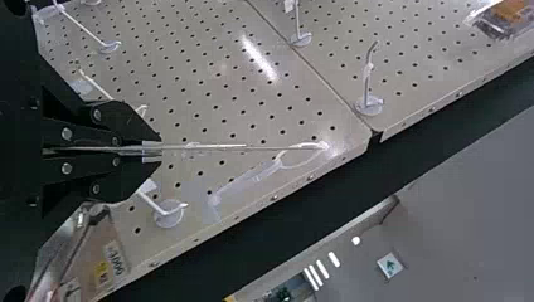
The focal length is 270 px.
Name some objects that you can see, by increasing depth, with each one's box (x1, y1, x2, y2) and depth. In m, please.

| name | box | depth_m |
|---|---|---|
| white display hook | [136, 189, 189, 229] | 0.301 |
| white display hook | [208, 141, 330, 206] | 0.326 |
| white display hook | [355, 42, 384, 116] | 0.362 |
| white display hook | [290, 0, 312, 47] | 0.445 |
| white display hook | [52, 0, 121, 54] | 0.473 |

